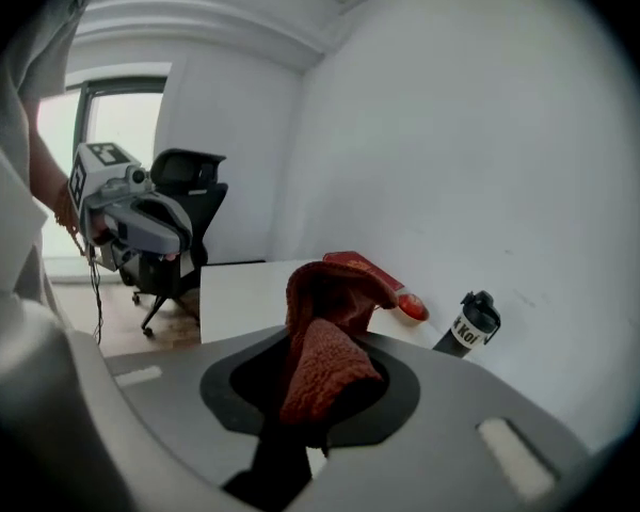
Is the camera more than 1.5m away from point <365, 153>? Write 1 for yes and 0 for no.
0
